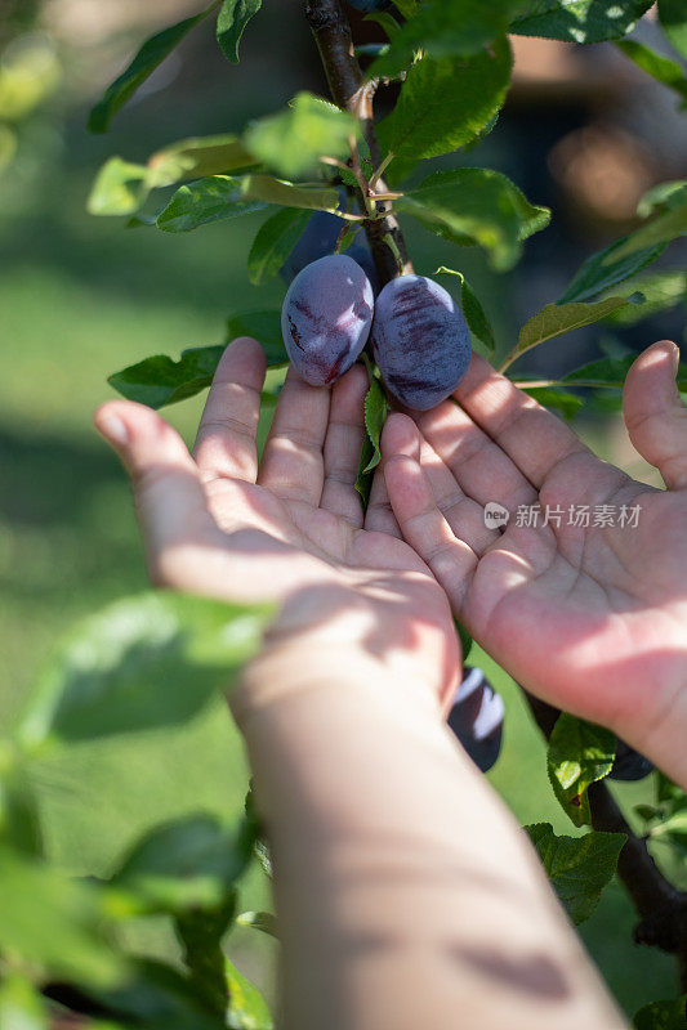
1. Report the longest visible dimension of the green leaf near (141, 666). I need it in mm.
I make the green leaf near (141, 666) about 68 mm.
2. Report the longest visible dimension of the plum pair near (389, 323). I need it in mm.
I make the plum pair near (389, 323) about 71 mm.
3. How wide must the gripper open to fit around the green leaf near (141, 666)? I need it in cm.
I'd put it at 3.3 cm.
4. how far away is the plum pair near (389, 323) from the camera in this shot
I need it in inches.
Roughly 20.1 in.
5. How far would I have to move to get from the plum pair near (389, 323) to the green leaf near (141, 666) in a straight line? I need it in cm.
Estimated: 20.6 cm.
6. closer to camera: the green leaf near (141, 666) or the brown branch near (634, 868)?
The green leaf is closer to the camera.
